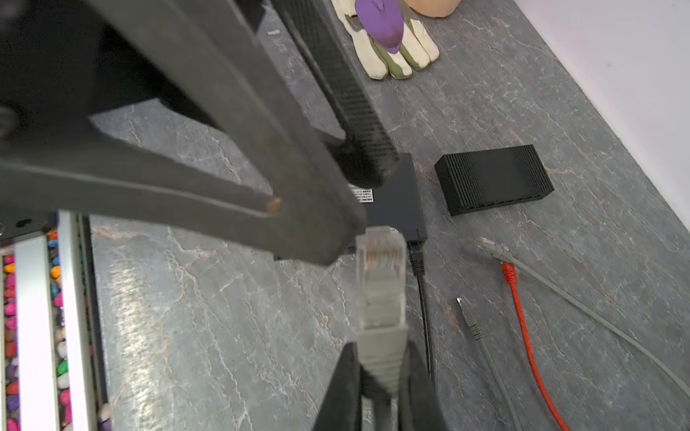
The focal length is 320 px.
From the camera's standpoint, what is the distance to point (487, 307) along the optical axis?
352 millimetres

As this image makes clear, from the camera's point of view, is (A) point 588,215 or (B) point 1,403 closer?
(B) point 1,403

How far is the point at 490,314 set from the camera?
1.147ft

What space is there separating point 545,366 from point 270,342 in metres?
0.281

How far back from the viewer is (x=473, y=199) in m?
0.363

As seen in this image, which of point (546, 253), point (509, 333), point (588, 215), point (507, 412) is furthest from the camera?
point (588, 215)

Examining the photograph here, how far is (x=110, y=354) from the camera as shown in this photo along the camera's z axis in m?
0.297

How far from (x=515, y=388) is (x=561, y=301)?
0.369 feet

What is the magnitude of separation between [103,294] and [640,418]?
538mm

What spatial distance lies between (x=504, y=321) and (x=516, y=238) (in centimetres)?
9.6

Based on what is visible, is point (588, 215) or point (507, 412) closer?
point (507, 412)

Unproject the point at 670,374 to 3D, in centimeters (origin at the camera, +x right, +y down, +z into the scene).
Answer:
(36.8, 16.9, 35.1)

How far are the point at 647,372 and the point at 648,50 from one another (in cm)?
42.0

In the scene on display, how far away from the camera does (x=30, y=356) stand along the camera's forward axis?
0.958 ft

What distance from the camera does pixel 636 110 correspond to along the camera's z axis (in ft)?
1.506

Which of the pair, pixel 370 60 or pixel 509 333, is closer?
pixel 509 333

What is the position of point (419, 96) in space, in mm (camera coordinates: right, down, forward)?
(108, -161, 442)

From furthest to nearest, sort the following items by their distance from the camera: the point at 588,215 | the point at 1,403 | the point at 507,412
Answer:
1. the point at 588,215
2. the point at 507,412
3. the point at 1,403

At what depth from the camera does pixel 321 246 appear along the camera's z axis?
0.065 metres

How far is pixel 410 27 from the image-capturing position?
47.3 cm

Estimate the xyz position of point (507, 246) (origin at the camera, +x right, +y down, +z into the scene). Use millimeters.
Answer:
(198, 34, 381)

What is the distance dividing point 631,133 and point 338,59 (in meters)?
0.616

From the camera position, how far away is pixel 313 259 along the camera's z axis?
0.221 ft
